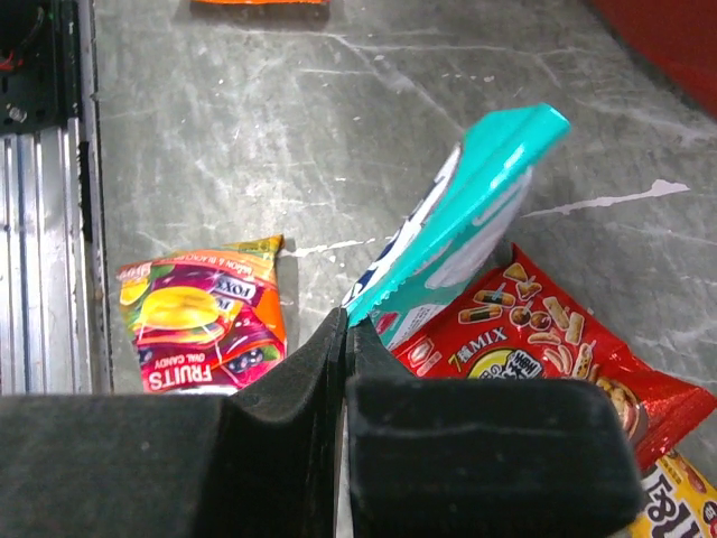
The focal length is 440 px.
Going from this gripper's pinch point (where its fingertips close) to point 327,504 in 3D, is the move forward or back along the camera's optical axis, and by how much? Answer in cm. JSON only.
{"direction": "back", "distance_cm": 7.6}

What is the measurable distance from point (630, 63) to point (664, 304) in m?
0.160

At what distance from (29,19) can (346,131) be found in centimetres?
30.1

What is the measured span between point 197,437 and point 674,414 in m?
0.255

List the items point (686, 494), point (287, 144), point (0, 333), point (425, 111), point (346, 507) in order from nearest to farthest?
point (346, 507)
point (686, 494)
point (425, 111)
point (287, 144)
point (0, 333)

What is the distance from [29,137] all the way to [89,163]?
2.71 inches

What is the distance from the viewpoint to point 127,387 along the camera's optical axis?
34mm

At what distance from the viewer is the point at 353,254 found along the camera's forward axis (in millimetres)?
318

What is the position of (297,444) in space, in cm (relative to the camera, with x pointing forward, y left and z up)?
(4.7, 0.7, -1.9)

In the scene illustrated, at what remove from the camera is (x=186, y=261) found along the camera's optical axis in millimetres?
307

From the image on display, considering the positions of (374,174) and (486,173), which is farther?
(374,174)

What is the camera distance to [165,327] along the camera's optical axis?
0.296 meters

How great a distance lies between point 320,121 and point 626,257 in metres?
0.232

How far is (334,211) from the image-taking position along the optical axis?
1.064ft

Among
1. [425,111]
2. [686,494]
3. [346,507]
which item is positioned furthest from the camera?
[425,111]

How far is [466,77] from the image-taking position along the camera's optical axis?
12.29 inches

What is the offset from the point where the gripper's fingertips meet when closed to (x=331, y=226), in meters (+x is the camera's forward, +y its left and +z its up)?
(0.174, 0.023, 0.045)

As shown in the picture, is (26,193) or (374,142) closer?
(374,142)

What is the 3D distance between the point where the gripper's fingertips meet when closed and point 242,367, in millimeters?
173

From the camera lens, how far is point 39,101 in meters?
0.380

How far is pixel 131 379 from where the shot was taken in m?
0.348

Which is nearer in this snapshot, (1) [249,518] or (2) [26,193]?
(1) [249,518]

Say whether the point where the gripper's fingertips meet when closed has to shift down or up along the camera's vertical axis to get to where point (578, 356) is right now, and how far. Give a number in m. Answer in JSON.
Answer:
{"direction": "down", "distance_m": 0.033}

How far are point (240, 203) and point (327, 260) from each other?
85 mm

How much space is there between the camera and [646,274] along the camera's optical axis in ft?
0.906

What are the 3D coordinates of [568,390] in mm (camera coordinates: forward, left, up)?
(35, -16, -10)

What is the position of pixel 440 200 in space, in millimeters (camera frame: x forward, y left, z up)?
(126, -21, 19)
